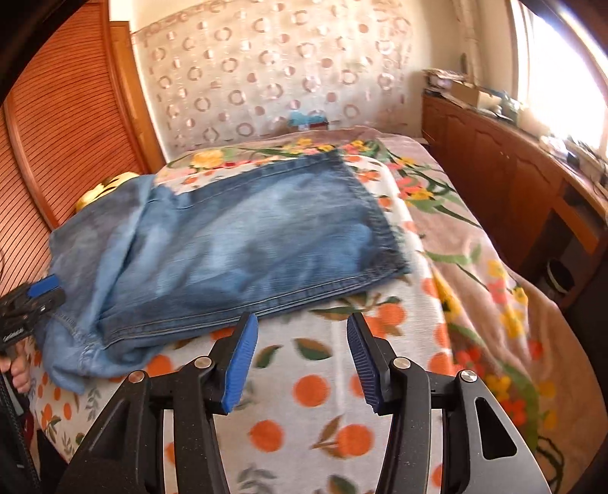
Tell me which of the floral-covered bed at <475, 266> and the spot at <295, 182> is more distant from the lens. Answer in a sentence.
As for the floral-covered bed at <475, 266> and the spot at <295, 182>, the farther away is the floral-covered bed at <475, 266>.
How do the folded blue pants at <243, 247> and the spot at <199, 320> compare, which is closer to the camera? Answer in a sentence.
Of the folded blue pants at <243, 247> and the spot at <199, 320>, the shallower in depth is the spot at <199, 320>.
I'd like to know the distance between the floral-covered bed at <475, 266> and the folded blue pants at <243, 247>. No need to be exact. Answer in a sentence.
The real-world distance between the floral-covered bed at <475, 266> and the folded blue pants at <243, 247> is approximately 51 cm.
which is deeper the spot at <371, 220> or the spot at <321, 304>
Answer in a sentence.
Of the spot at <371, 220> and the spot at <321, 304>, the more distant from the viewpoint is the spot at <371, 220>.
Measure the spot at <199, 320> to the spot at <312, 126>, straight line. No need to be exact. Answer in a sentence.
The estimated distance from the spot at <312, 126> to the spot at <199, 320> is 177 cm.
